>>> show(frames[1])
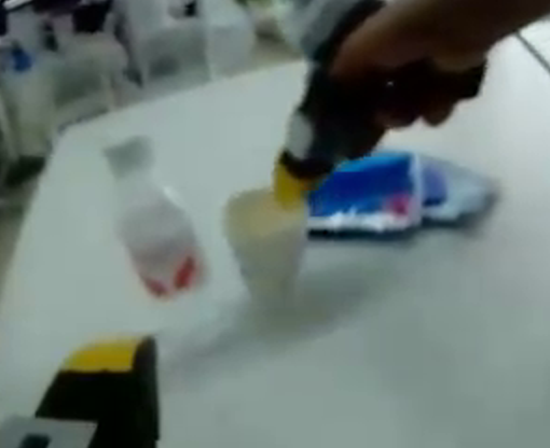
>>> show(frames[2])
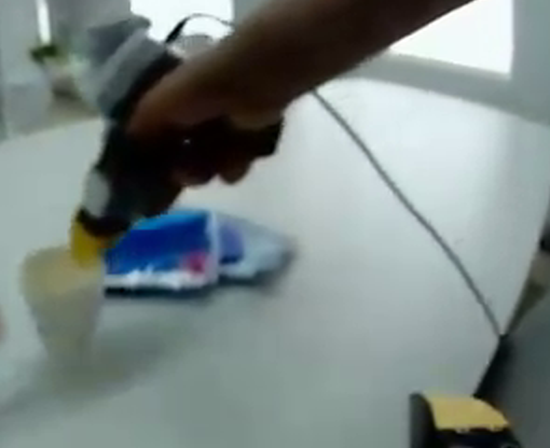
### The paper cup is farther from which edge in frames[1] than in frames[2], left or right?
left

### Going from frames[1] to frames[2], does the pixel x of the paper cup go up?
no

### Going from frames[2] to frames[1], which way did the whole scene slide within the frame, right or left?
right

